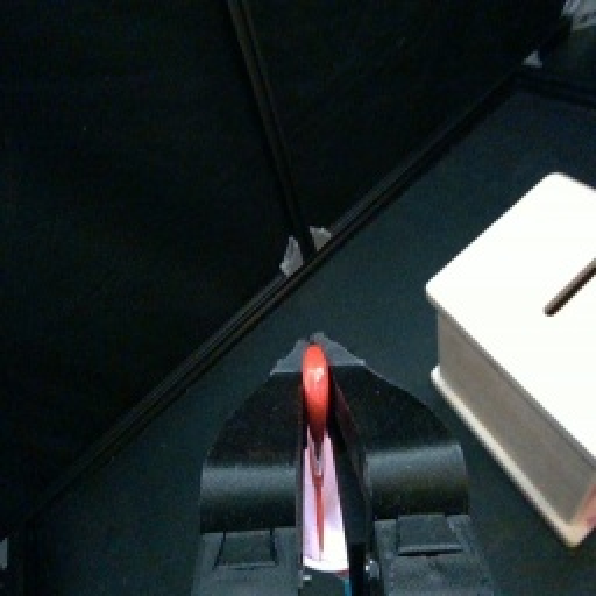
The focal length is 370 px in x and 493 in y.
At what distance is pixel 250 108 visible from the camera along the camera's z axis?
16.10 inches

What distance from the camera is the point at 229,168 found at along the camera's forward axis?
42.1cm

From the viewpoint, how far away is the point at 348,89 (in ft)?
1.513

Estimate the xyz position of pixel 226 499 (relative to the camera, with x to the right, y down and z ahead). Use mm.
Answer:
(-14, 28, 69)

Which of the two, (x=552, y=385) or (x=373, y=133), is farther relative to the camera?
(x=373, y=133)

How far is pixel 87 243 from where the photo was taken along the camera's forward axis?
14.54 inches

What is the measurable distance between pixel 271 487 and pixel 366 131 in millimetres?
483

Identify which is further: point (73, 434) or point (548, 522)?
point (73, 434)

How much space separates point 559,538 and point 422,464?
30.2 centimetres

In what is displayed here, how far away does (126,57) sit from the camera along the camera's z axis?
1.086 ft

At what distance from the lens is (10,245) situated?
334 mm

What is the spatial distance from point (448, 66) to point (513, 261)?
34.8cm

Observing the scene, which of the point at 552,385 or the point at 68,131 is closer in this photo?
the point at 552,385

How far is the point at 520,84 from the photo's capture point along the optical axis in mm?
574

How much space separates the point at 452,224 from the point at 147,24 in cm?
38.6

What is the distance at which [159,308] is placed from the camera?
17.24 inches

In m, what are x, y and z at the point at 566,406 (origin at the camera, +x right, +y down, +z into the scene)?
(0.164, 0.049, 0.222)
